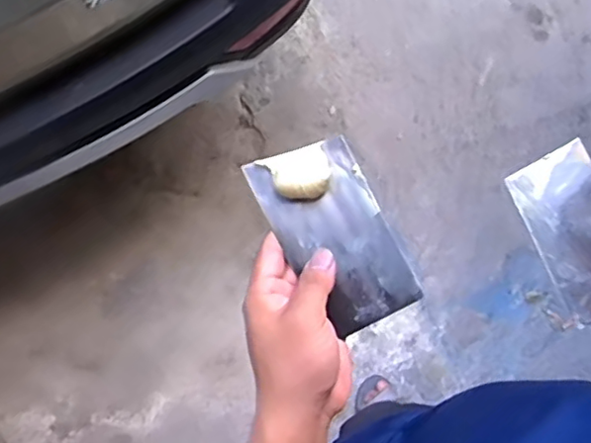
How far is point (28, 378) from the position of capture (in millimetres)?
1489

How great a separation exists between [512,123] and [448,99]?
0.574 feet

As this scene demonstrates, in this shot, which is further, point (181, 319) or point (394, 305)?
point (181, 319)

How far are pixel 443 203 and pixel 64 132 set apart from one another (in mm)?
941

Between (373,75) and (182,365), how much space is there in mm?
891

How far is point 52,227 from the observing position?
1516mm

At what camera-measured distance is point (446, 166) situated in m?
1.549

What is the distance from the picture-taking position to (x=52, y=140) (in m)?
0.943

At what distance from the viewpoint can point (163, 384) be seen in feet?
4.913

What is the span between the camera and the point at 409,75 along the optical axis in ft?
5.402

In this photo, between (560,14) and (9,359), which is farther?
(560,14)

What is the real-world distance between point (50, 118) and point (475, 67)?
46.71 inches

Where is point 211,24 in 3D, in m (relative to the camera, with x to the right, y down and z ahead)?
(-0.123, -0.291, 0.919)

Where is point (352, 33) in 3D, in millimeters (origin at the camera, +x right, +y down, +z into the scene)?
(158, -519, 1693)

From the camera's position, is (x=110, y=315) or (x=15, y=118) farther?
(x=110, y=315)

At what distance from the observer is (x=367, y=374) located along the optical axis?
1.430 metres

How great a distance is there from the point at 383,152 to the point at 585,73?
0.613 m

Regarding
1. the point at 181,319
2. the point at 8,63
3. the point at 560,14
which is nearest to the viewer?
the point at 8,63

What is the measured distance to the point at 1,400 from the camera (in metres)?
1.482

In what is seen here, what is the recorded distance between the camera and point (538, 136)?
1.561 metres

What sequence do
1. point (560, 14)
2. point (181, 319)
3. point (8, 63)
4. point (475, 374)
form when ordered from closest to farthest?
1. point (8, 63)
2. point (475, 374)
3. point (181, 319)
4. point (560, 14)

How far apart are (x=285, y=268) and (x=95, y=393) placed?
1.205 meters

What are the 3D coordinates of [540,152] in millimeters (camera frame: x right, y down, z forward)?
(619, -174, 1532)
